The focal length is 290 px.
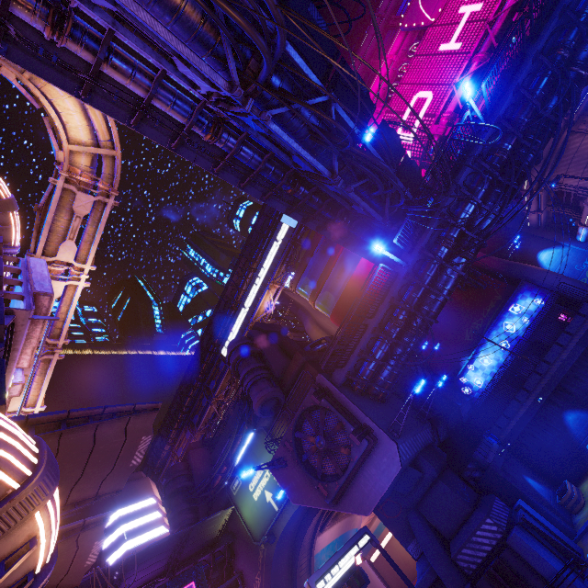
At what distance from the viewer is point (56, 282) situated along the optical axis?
52.1 ft

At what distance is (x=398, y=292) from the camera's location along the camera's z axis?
16.4m

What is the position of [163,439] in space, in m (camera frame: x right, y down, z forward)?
(-26.88, 30.11, 60.78)

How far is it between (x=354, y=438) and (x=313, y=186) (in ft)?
45.7

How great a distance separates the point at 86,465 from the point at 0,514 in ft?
22.5

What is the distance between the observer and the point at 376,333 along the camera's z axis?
53.8 ft

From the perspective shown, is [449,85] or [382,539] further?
[382,539]

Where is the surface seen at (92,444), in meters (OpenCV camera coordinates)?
(-6.03, 4.49, 8.80)

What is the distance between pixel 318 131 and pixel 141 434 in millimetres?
11401

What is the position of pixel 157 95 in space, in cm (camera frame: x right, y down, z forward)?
(-459, -669, 989)

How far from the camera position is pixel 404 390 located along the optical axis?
83.0ft

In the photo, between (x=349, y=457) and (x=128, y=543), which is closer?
(x=349, y=457)

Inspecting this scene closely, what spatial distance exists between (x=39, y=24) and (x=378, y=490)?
2097cm

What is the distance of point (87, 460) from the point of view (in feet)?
29.5

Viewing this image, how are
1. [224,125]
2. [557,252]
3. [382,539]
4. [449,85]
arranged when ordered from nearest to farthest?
1. [224,125]
2. [449,85]
3. [557,252]
4. [382,539]

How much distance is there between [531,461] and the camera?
21.0m

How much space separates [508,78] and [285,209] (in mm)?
12172

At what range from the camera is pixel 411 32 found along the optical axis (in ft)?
106

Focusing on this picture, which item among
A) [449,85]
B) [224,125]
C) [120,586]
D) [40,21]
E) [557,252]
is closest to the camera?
[40,21]

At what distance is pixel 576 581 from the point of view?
37.9 feet

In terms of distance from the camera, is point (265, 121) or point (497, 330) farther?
point (497, 330)

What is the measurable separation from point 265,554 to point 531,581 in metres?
19.4

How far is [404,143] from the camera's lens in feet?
98.4
